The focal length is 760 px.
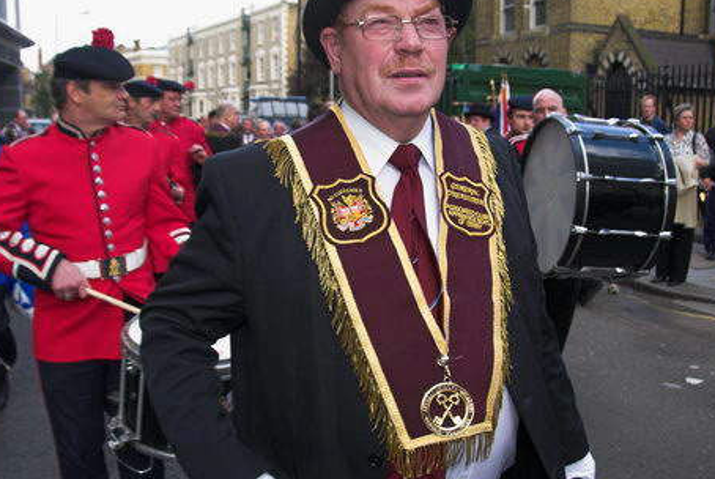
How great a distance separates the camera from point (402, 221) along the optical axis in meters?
1.77

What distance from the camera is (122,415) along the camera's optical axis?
2826 millimetres

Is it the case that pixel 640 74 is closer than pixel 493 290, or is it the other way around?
pixel 493 290

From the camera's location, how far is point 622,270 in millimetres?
3612

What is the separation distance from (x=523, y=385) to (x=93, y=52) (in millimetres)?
2298

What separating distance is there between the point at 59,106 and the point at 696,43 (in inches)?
880

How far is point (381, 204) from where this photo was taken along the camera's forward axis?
174 cm

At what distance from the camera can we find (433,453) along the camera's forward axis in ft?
5.44

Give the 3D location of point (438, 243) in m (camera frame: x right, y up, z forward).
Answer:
(0.19, -0.01, 1.77)

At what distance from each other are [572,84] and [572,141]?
13084mm

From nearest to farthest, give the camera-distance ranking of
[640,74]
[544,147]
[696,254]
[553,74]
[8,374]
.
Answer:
[544,147] < [8,374] < [696,254] < [553,74] < [640,74]

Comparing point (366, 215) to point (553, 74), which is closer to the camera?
point (366, 215)

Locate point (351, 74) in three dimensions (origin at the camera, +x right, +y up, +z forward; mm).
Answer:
(-14, 402, 1852)

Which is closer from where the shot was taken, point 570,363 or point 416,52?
point 416,52

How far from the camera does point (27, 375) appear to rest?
18.8 ft

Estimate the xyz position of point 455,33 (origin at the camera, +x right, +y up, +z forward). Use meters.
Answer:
(0.27, 0.56, 2.05)

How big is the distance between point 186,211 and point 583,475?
587 cm

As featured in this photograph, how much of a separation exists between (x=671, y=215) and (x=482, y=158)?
1.93 meters

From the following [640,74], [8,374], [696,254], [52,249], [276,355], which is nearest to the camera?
[276,355]

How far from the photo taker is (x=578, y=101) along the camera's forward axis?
15834 mm

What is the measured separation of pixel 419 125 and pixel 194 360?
775mm

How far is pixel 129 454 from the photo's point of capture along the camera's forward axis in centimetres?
294

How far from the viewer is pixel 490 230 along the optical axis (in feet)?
6.05
